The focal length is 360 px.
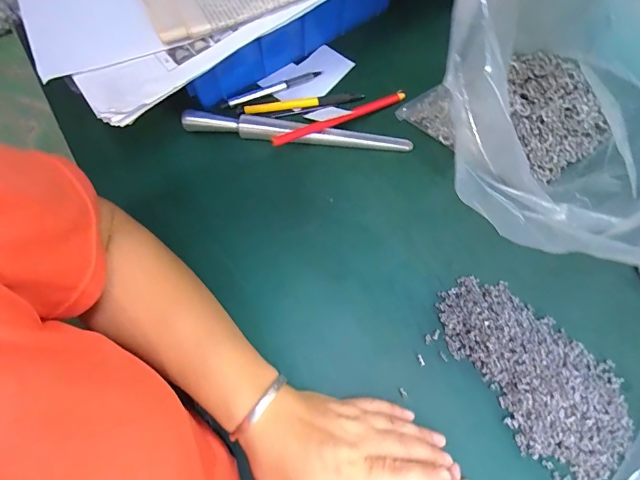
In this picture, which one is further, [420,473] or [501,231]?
[420,473]

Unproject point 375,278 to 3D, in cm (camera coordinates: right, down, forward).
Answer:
(5.5, 3.8, 35.8)

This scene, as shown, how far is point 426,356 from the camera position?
0.324 m

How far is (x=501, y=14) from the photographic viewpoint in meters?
0.221

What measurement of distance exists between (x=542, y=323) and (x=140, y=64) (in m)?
0.432

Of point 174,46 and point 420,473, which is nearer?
point 420,473

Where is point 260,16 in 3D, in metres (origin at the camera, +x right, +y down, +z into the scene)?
(-0.053, -0.200, 0.326)

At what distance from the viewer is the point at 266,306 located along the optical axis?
34.3 centimetres

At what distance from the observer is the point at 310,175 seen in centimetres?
38.6

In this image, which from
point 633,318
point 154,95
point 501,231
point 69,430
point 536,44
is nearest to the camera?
point 69,430

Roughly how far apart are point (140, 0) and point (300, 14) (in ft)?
0.751

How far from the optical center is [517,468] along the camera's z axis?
29.9cm

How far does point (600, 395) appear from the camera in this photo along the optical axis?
1.025 ft

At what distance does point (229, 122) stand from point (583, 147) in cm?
37.6

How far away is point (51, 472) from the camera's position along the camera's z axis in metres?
0.155

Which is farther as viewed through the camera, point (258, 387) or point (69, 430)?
point (258, 387)

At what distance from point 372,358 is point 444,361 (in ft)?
0.209

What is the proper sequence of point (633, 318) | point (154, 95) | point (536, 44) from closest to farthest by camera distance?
point (154, 95) → point (633, 318) → point (536, 44)

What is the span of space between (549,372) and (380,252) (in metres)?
0.176

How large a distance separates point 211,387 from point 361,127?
291 mm

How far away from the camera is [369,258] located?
1.194 feet

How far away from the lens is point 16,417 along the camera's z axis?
14.8 centimetres

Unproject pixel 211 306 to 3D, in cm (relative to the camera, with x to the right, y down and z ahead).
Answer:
(-8.7, 5.3, 29.0)
